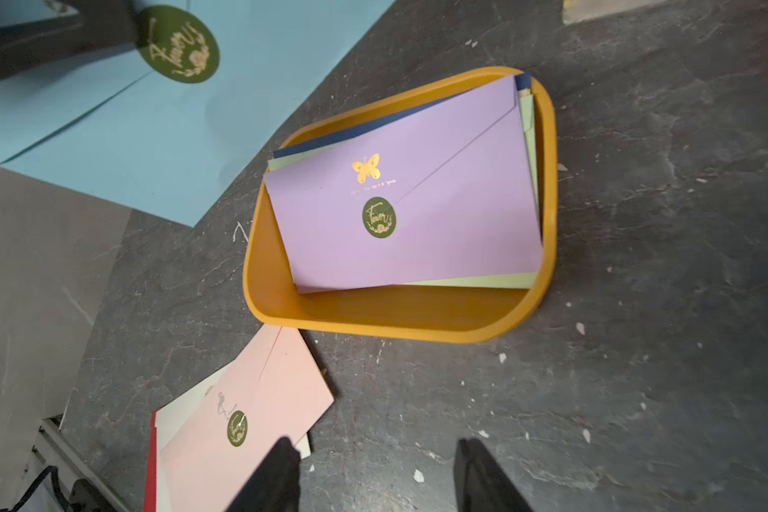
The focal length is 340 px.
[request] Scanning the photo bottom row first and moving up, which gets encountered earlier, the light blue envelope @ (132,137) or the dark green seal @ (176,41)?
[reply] the light blue envelope
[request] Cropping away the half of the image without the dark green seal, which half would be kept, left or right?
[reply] left
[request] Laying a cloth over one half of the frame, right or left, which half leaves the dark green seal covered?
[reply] left
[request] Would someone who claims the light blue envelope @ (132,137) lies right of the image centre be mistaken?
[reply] yes
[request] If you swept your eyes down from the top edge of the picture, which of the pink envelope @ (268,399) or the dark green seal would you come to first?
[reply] the dark green seal
